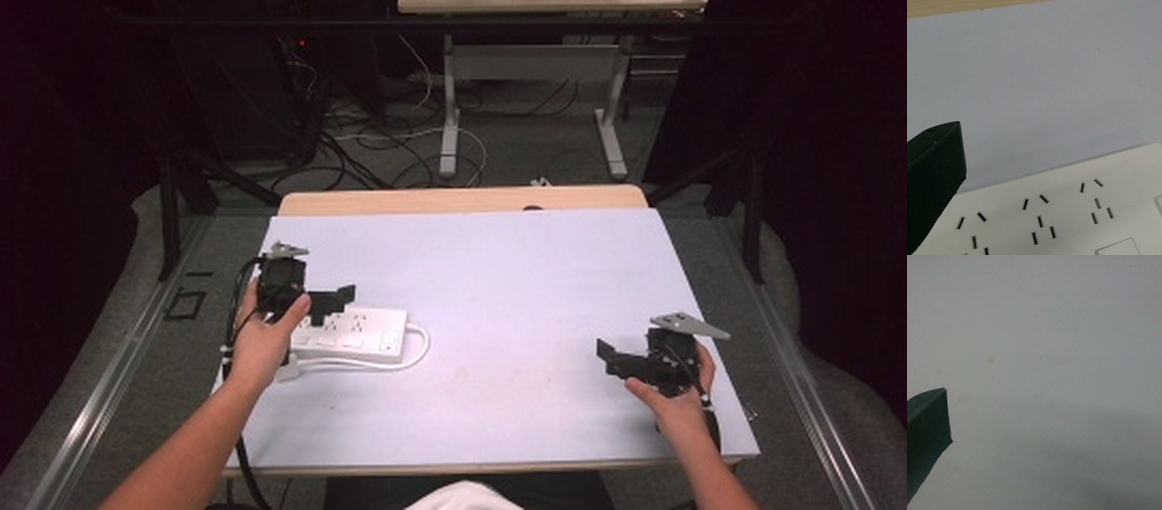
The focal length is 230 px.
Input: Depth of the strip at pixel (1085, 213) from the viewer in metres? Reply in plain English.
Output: The camera is 0.164 m from the strip at pixel (1085, 213).
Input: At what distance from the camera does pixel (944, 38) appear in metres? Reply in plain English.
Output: Approximately 0.286 m.
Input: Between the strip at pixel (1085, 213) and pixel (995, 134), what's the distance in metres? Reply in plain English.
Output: Somewhere around 0.110 m.
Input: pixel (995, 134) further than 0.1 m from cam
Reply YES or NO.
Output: YES
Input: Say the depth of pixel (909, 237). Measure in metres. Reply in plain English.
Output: Looks like 0.065 m.
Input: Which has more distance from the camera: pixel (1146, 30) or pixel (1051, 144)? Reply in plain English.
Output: Farther: pixel (1146, 30)
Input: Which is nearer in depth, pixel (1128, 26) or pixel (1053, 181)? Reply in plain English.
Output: The nearer one is pixel (1053, 181).
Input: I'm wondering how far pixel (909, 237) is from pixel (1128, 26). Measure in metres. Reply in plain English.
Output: The distance is about 0.345 m.
